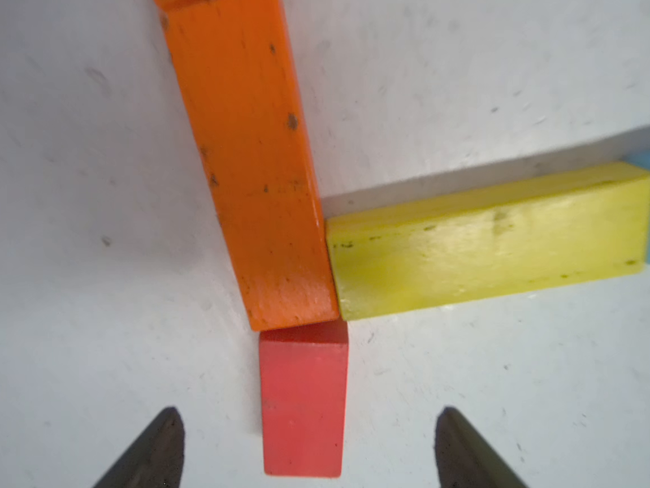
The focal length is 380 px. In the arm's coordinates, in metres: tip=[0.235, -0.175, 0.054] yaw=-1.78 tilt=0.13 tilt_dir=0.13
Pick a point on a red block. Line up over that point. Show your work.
Red block: pixel (303, 355)
Where the gripper would land: (293, 337)
Gap right in the image ≈ 0.002 m
Gap up in the image ≈ -0.007 m
Image right, in the arm's axes = (cos(yaw), sin(yaw)) = (cos(-1.78), sin(-1.78)) = (-0.208, -0.978)
Image up, in the arm's axes = (-sin(yaw), cos(yaw)) = (0.978, -0.208)
Move = gap right · image right + gap up · image up = 0.002 · (-0.208, -0.978) + (-0.007) · (0.978, -0.208) = (-0.007, 0.000) m
Goal = tip + move = (0.235, -0.175) + (-0.007, 0.000) = (0.228, -0.175) m
Length of the move = √((-0.007)² + 0.000²) = 0.007 m
Lined up before the move (within 0.02 m)? 0.007 < 0.02, so yes
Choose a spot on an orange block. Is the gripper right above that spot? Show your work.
Orange block: pixel (228, 39)
Where the gripper would land: (293, 337)
Gap right in the image ≈ -0.015 m
Gap up in the image ≈ 0.083 m
Image right, in the arm's axes = (cos(yaw), sin(yaw)) = (cos(-1.78), sin(-1.78)) = (-0.208, -0.978)
Image up, in the arm's axes = (-sin(yaw), cos(yaw)) = (0.978, -0.208)
Move = gap right · image right + gap up · image up = -0.015 · (-0.208, -0.978) + 0.083 · (0.978, -0.208) = (0.084, -0.003) m
Goal = tip + move = (0.235, -0.175) + (0.084, -0.003) = (0.319, -0.178) m
Length of the move = √(0.084² + (-0.003)²) = 0.084 m
Lined up (within 0.02 m)? 0.084 ≥ 0.02, so no
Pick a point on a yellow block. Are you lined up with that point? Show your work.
Yellow block: pixel (555, 230)
Where the gripper would land: (293, 337)
Gap right in the image ≈ 0.072 m
Gap up in the image ≈ 0.036 m
Image right, in the arm's axes = (cos(yaw), sin(yaw)) = (cos(-1.78), sin(-1.78)) = (-0.208, -0.978)
Image up, in the arm's axes = (-sin(yaw), cos(yaw)) = (0.978, -0.208)
Move = gap right · image right + gap up · image up = 0.072 · (-0.208, -0.978) + 0.036 · (0.978, -0.208) = (0.020, -0.078) m
Goal = tip + move = (0.235, -0.175) + (0.020, -0.078) = (0.255, -0.253) m
Length of the move = √(0.020² + (-0.078)²) = 0.081 m
Lined up (within 0.02 m)? 0.081 ≥ 0.02, so no
